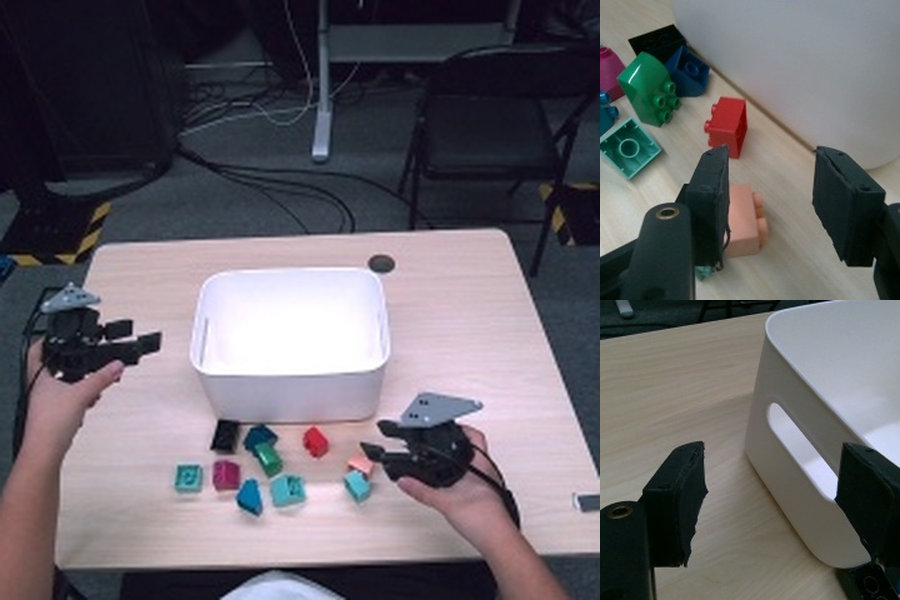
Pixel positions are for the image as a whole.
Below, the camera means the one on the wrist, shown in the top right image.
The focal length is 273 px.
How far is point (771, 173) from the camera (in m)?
0.19
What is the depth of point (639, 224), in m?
0.18
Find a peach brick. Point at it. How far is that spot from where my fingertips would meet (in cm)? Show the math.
Where the fingertips would meet: at (770, 166), depth ≈ 11.2 cm
Peach brick: at (745, 219), depth ≈ 14.2 cm
Forward = object depth - fingertip depth = 14.2 - 11.2 = 3.0 cm
Right of the fingertips ≈ -1.0 cm
Down from the fingertips ≈ 3.0 cm
Straight-line distance = √(forward² + right² + down²) = √(3.0² + (-1.0)² + 3.0²) = 4.4 cm
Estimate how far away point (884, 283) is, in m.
0.07
